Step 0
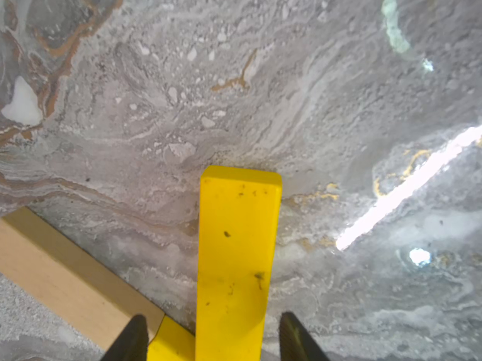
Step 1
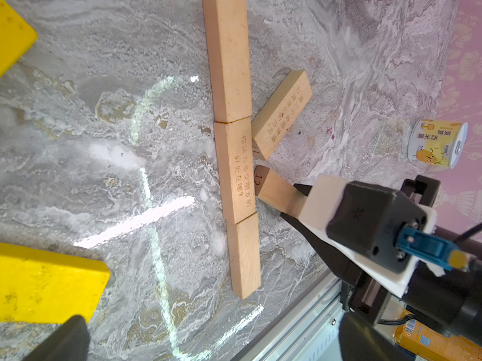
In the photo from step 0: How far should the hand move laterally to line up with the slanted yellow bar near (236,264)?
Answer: right 0.9 cm
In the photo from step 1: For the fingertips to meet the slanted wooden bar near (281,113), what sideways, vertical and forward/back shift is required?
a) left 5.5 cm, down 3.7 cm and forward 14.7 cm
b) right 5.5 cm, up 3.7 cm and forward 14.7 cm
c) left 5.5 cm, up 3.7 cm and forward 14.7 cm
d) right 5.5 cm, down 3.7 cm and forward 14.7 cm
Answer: b
